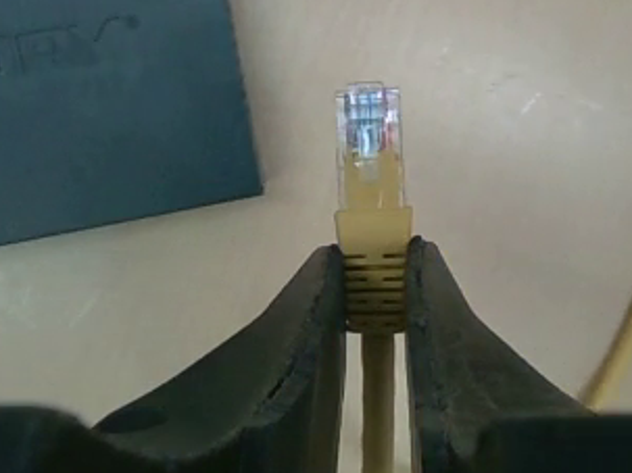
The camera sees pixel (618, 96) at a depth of 266mm.
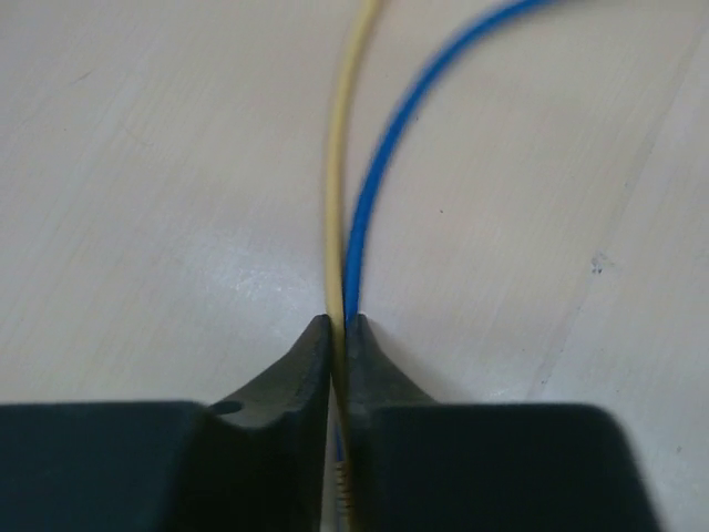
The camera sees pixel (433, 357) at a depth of 146mm.
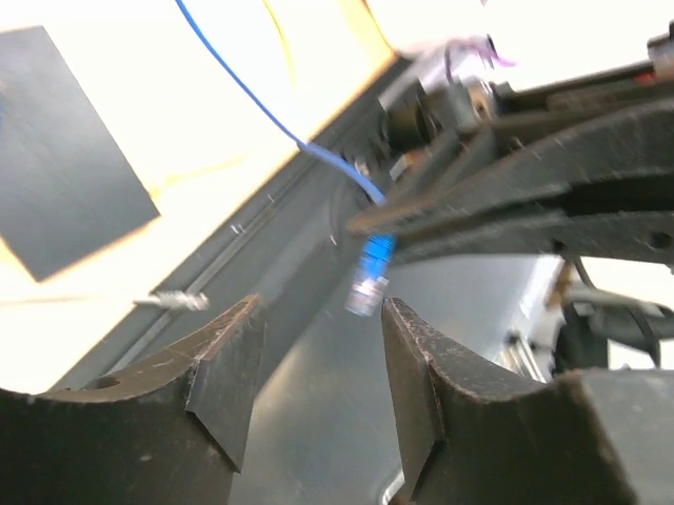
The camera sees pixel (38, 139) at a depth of 284mm.
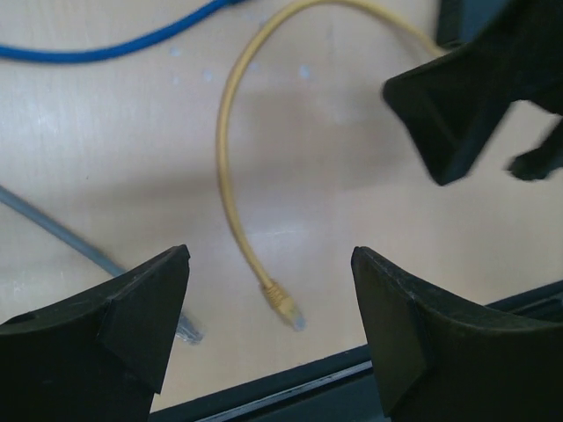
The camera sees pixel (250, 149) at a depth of 237mm.
